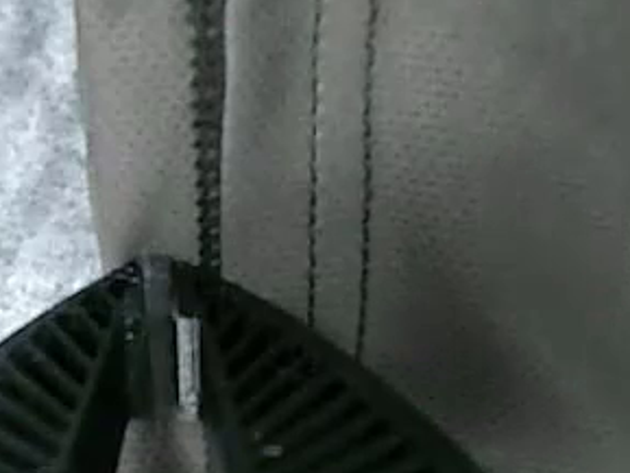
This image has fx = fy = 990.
What's the camera depth reading for the point at (147, 116), in centimeters? Just the number.
=> 11.1
Can you tell how far the point at (576, 341) is from the camera, in centimeters? Just the number.
=> 12.7
How far would I have to move to get from the point at (88, 51) to the point at (511, 53) in a straight line, in centimeters? Just the number.
=> 4.8
What's the distance to the point at (378, 225) from the camera position, in centimeters? Just the number.
=> 11.9
camera to the point at (149, 384) distance pls
Measure in centimeters. Just the number.
=> 11.9
